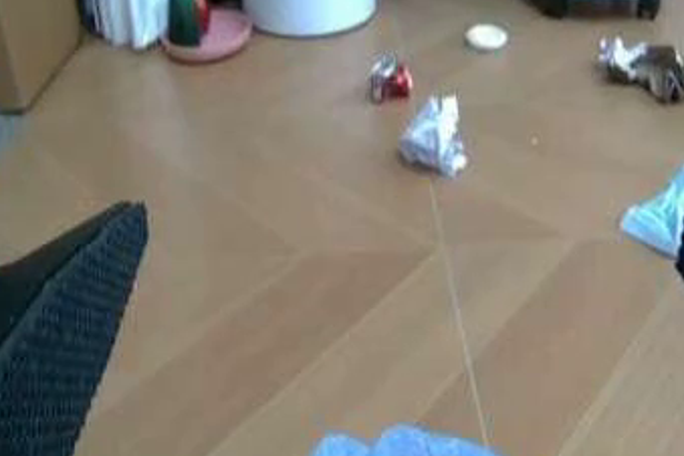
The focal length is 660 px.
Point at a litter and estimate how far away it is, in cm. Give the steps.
Location: (430, 142)
Endpoints: (401, 144), (458, 134)
Size in pixels = √((458 − 401)² + (144 − 134)²) = 58 px
Physical size ≈ 9.9 cm
Distance from the camera = focal length × physical size / size in pixels = 660 × 9.9 / 58 = 112.7 cm
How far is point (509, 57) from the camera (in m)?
1.50
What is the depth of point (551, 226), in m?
1.01
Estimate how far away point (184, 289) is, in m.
0.93
